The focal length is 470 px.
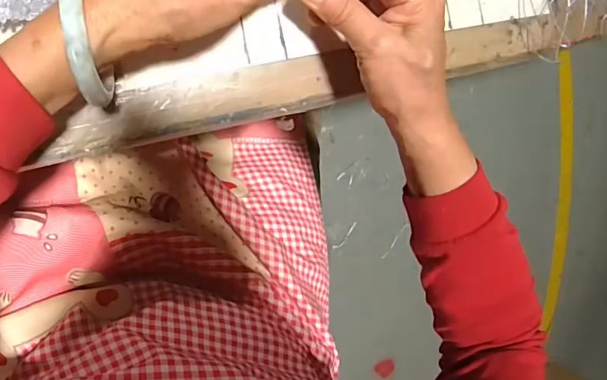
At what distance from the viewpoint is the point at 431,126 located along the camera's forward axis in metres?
0.281

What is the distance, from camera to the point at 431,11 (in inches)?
9.91

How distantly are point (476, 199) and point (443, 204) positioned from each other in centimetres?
2.3

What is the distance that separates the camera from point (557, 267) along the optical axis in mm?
1528

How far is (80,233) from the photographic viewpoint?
34.8 centimetres

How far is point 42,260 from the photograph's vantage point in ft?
1.130

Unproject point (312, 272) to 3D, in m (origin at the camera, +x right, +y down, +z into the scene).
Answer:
(0.011, 0.087, 0.491)

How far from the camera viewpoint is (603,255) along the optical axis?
1.910m

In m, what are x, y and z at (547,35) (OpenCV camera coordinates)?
(0.252, -0.136, 0.405)

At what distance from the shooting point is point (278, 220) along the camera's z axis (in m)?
0.508

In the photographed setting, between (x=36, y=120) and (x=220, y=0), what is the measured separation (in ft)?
0.331

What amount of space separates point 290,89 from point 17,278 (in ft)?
0.911

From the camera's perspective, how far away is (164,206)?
443 millimetres

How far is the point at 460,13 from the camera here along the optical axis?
35.6cm

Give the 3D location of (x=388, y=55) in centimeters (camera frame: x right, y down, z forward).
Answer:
(5.0, -7.3, 25.3)
